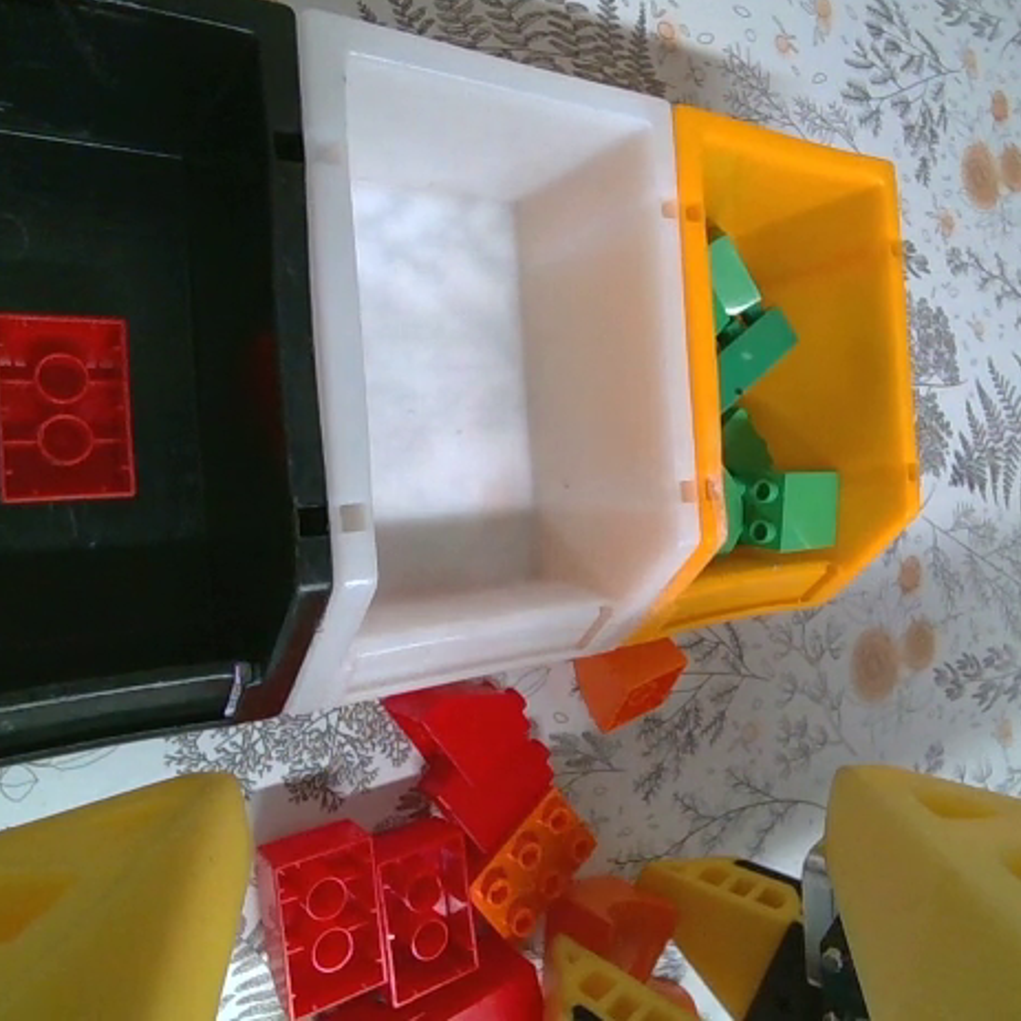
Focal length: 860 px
Operator: Suppose the picture is shown in a mirror. Does the black bin at (49, 144) then appear on the left?
Robot: No
Operator: Splitting the image down the middle and listing items per half, on which half's list, left or right, does the yellow-orange bin at (810, 215) not appear?
Robot: Left
Operator: Which one would leave more free room on a small plate if set down on it, the white bin at (497, 232) or the red lego at (60, 369)?
Robot: The red lego
Operator: If a short strip of tape had to go all the way around its width, which is it less likely to reach around, the white bin at (497, 232) or the red lego at (60, 369)?
Robot: The white bin
